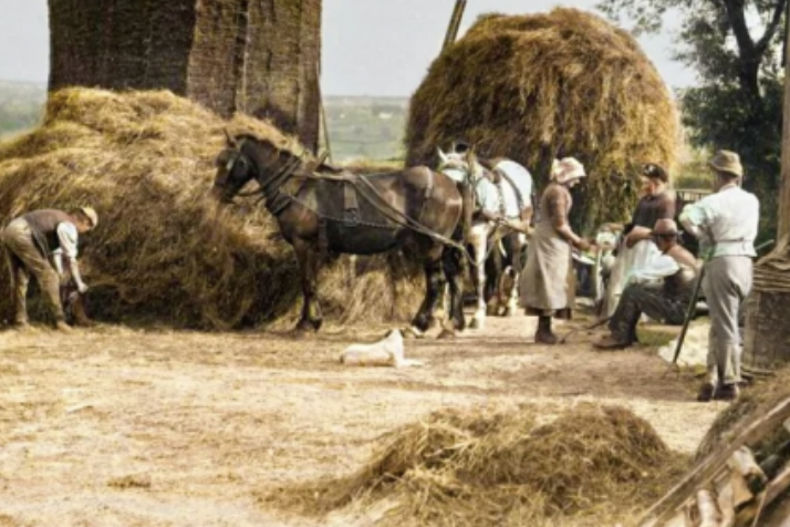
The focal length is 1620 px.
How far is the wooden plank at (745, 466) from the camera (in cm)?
655.5
